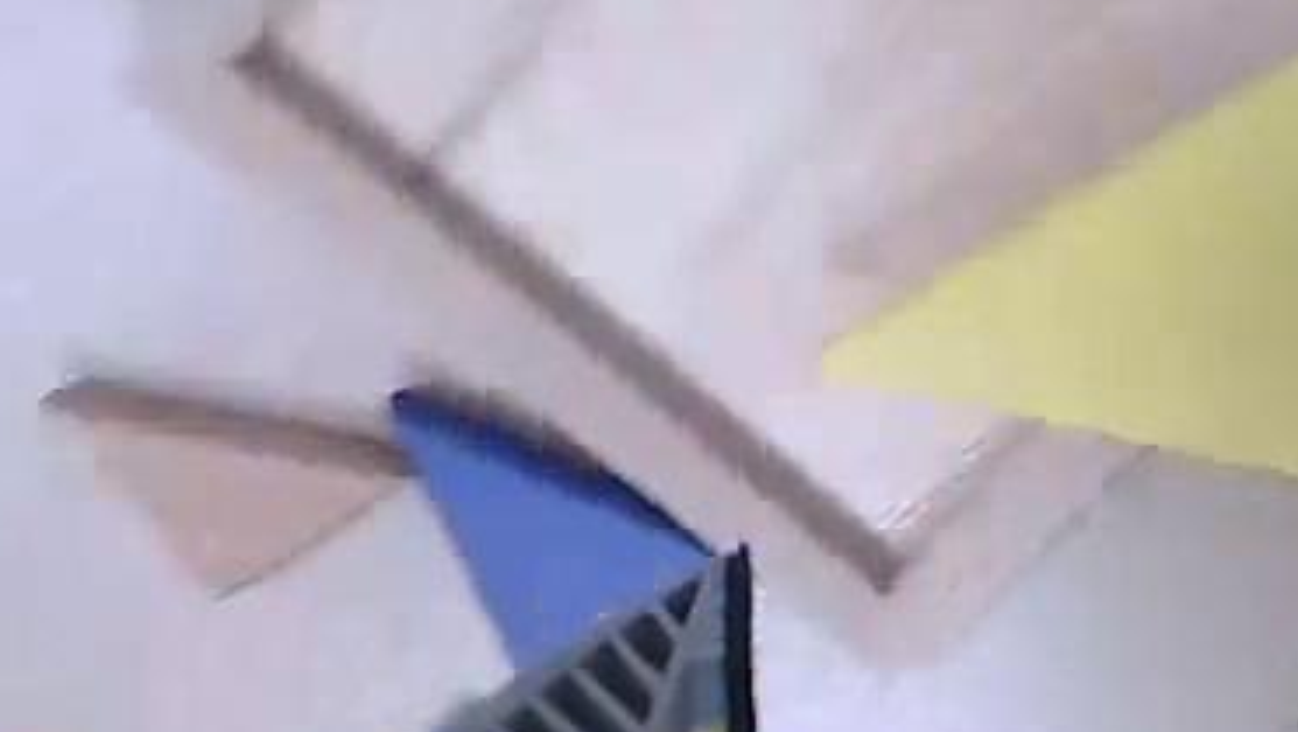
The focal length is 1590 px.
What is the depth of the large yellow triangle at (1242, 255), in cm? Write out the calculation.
True span ≈ 4.8 cm
Edges: (1198, 458), (1285, 65)
Apparent span = √((1285 - 1198)² + (458 - 65)²) = 403 px
Depth = focal length × true span / apparent span = 1590 × 4.8 / 403 = 18.9 cm
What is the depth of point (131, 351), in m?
0.21
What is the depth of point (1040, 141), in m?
0.19
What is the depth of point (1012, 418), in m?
0.20
